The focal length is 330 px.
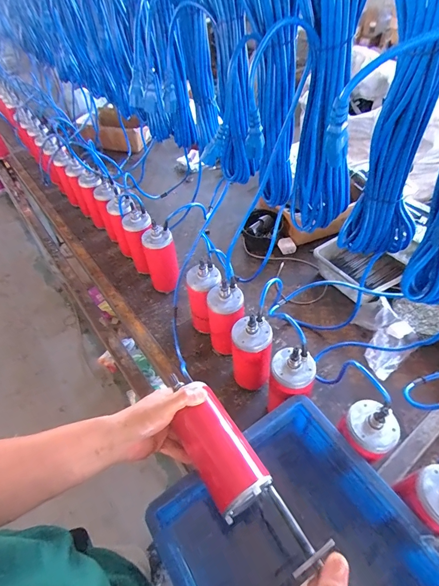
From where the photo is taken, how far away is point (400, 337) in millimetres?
728

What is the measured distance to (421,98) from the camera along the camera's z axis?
0.34 m

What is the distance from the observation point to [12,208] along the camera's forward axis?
2345mm

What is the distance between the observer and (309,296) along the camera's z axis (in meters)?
0.87

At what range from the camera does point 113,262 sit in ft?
3.27

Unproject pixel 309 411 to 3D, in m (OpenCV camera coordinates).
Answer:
(0.147, 0.193, 0.538)

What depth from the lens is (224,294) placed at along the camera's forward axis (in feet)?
2.13

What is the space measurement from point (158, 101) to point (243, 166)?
0.623 feet

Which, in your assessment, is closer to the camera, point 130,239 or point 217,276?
point 217,276

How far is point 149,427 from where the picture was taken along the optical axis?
0.45m

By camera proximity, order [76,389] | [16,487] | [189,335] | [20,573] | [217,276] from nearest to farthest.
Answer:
[20,573]
[16,487]
[217,276]
[189,335]
[76,389]

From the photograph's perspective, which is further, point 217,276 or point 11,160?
point 11,160

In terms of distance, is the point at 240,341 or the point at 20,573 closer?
the point at 20,573

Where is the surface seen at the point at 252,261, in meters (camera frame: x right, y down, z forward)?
(0.099, -0.092, 0.981)

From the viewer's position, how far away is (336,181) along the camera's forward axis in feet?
1.67

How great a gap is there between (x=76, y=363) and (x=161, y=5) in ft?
5.00

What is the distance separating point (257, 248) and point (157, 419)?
64.7 cm

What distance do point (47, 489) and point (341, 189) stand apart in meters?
0.58

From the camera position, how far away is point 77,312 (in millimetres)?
1878

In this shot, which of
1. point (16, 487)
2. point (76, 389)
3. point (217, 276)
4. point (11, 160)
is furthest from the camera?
point (76, 389)

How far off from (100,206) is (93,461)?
73.7 centimetres

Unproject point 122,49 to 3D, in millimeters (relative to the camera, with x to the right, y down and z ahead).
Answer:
(-230, -575, 780)

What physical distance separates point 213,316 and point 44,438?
0.39m
